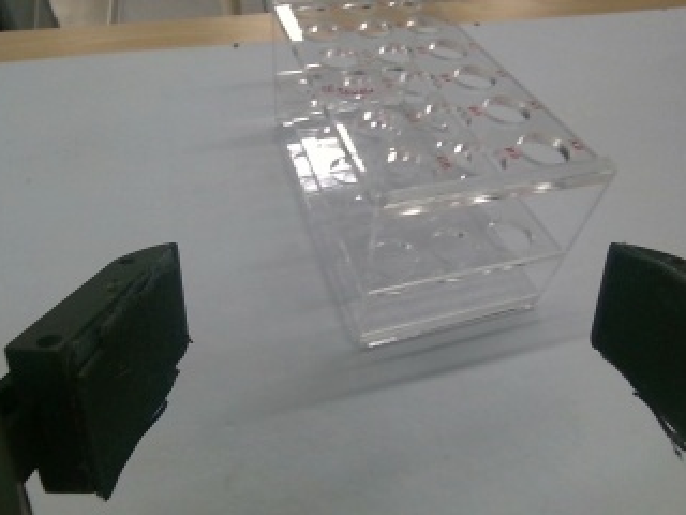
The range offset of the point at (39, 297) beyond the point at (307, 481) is 3.8 cm.
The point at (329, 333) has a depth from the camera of 18.1 cm.
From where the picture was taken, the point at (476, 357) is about 17.8 cm away.
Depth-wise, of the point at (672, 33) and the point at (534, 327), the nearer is the point at (534, 327).
